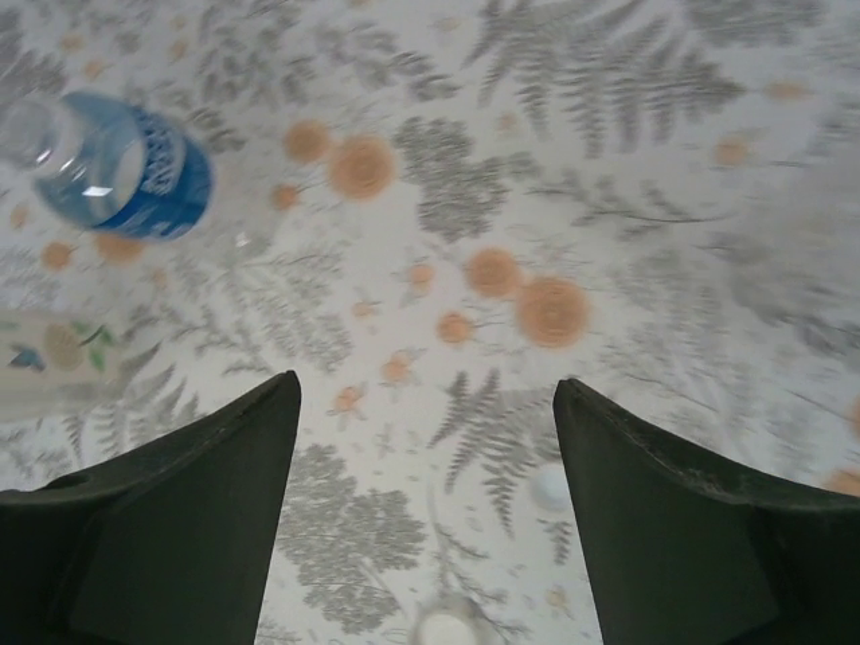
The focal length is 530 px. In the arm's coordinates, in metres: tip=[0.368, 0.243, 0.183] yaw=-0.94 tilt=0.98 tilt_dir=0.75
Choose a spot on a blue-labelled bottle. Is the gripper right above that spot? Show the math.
Blue-labelled bottle: pixel (112, 167)
Where the gripper would land: (481, 381)
Gap right in the image ≈ -0.141 m
Gap up in the image ≈ 0.089 m
Image right, in the arm's axes = (cos(yaw), sin(yaw)) = (cos(-0.94), sin(-0.94)) = (0.590, -0.808)
Image up, in the arm's axes = (-sin(yaw), cos(yaw)) = (0.808, 0.590)
Move = gap right × image right + gap up × image up = -0.141 × (0.590, -0.808) + 0.089 × (0.808, 0.590) = (-0.011, 0.166) m
New position = tip + move = (0.368, 0.243) + (-0.011, 0.166) = (0.357, 0.409) m
Length of the move = √((-0.011)² + 0.166²) = 0.166 m
Lined up (within 0.02 m)? 0.166 ≥ 0.02, so no
